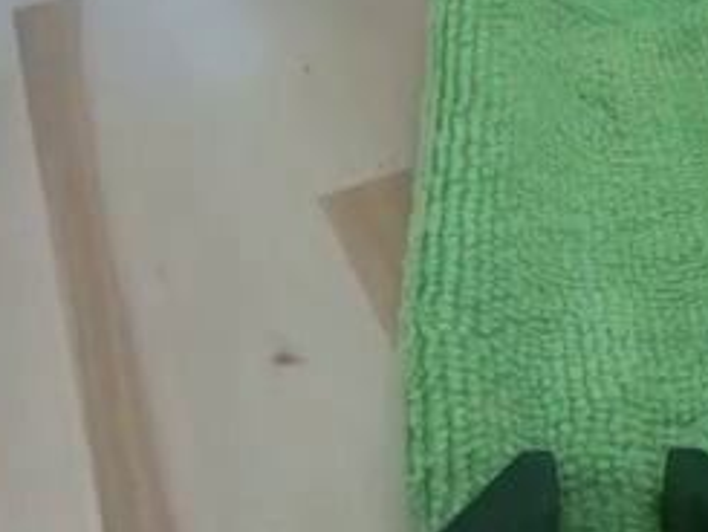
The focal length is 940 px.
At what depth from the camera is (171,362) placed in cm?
14.1

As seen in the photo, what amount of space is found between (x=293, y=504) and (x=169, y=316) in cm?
4.0

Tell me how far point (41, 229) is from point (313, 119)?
0.050m

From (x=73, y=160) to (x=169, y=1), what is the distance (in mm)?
54

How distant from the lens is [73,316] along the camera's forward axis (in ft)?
0.495

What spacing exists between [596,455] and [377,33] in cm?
11.2

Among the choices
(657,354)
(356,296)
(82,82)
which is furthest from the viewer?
(82,82)

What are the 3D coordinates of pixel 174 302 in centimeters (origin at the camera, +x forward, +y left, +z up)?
(15.0, 2.6, -0.6)

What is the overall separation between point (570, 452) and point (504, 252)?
0.115 feet

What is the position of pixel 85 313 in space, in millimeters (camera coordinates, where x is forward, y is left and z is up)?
(151, 40, -8)

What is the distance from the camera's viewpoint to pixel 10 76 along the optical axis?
204mm

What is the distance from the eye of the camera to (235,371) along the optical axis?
13.7 centimetres

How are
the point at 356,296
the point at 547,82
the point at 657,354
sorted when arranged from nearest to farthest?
the point at 657,354 < the point at 356,296 < the point at 547,82

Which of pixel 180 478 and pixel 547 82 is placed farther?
pixel 547 82

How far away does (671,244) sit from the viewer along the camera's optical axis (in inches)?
5.22

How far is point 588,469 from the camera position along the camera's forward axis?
11.0 cm

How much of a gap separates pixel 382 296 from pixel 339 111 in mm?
49

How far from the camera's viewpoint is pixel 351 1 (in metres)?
0.206

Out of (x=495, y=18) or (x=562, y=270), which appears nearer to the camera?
(x=562, y=270)

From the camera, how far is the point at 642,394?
11.5 centimetres

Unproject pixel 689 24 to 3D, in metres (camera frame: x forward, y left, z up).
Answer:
(0.170, -0.062, 0.045)

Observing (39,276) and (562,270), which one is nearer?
(562,270)

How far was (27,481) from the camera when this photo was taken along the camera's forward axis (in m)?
0.130
